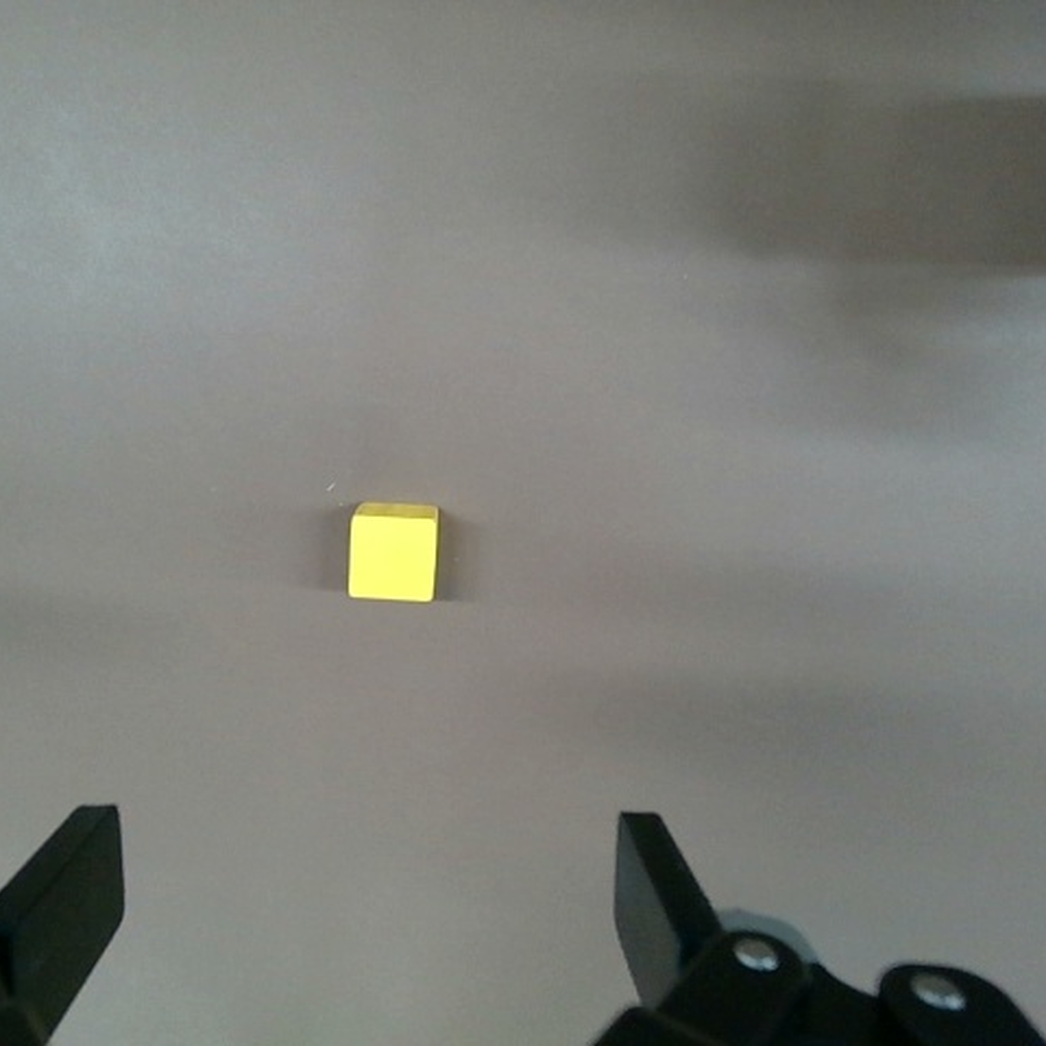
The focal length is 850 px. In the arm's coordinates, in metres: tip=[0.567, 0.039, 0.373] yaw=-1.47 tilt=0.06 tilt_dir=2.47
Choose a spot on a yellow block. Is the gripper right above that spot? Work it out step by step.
Yellow block: pixel (391, 534)
Going straight down, the gripper lands at: (432, 539)
Gap right in the picture: about -0.024 m
Gap up in the picture: about 0.002 m
Picture right, in the arm's axes = (cos(yaw), sin(yaw)) = (cos(-1.47), sin(-1.47)) = (0.101, -0.995)
Picture up, in the arm's axes = (-sin(yaw), cos(yaw)) = (0.995, 0.101)
Move = gap right * picture right + gap up * picture up = -0.024 * (0.101, -0.995) + 0.002 * (0.995, 0.101) = (0.000, 0.024) m
New position = tip + move = (0.567, 0.039) + (0.000, 0.024) = (0.567, 0.063) m
Distance to move = sqrt(0.000^2 + 0.024^2) = 0.024 m
Lined up (within 0.02 m)? 0.024 >= 0.02, so no
